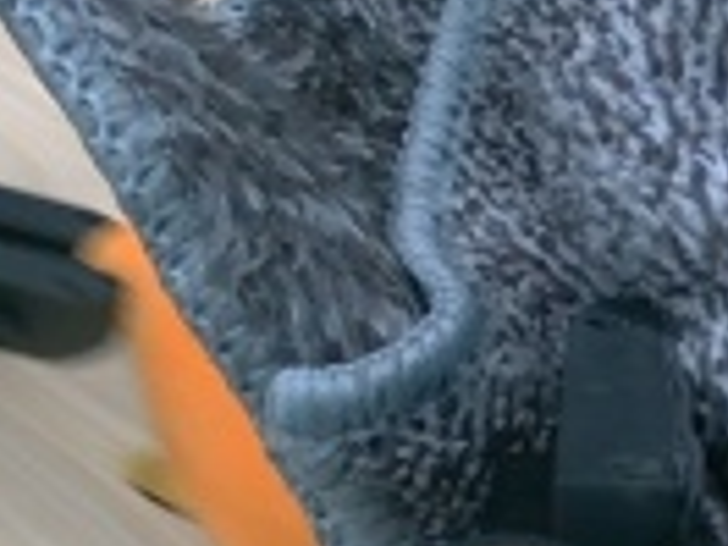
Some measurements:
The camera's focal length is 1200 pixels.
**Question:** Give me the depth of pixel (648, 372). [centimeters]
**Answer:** 8

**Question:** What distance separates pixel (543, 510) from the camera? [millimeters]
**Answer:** 84

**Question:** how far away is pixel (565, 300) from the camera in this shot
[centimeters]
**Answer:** 10

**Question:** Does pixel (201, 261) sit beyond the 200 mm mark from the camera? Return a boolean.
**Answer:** false

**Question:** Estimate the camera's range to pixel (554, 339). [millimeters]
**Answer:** 95

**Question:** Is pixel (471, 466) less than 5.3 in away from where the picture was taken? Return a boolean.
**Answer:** true

